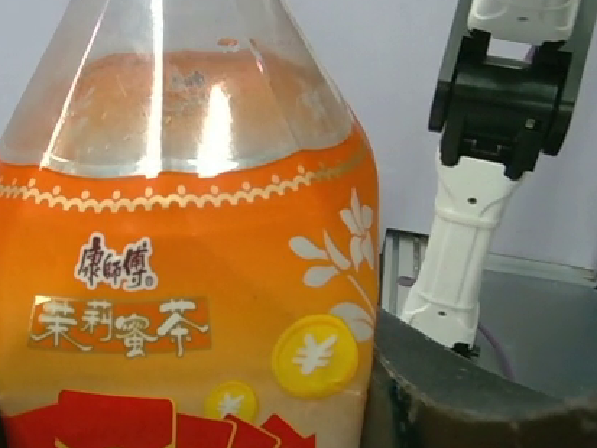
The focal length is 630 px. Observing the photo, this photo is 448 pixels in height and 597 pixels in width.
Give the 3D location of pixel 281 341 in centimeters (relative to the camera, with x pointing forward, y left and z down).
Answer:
(8.3, 0.2, 1.5)

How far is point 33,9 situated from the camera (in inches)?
32.68

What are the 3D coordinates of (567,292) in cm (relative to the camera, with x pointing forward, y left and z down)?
(88.1, -35.3, 9.0)

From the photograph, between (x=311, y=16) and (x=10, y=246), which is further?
(x=311, y=16)

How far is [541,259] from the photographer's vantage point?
0.930 metres

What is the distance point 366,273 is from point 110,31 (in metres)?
0.051

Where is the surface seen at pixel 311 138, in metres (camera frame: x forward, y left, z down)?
(0.088, -0.002, -0.012)

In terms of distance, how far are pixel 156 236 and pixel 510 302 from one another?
2.746ft

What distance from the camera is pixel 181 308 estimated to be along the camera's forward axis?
0.259 ft

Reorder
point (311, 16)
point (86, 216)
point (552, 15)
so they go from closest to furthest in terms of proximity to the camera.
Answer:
point (86, 216), point (552, 15), point (311, 16)

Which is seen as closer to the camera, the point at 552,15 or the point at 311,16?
the point at 552,15

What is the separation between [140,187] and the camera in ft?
0.259

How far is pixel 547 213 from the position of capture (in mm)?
895

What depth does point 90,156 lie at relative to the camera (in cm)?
8.1

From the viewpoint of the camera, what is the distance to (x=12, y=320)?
3.12 inches

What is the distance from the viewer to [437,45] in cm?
77.9

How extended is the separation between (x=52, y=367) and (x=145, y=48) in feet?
0.146

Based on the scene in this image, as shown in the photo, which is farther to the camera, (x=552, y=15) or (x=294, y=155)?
(x=552, y=15)

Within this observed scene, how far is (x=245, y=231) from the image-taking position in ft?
0.265

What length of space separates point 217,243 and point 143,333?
0.048 feet

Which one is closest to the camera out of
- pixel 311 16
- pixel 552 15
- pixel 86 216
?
pixel 86 216

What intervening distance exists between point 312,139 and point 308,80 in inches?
0.41
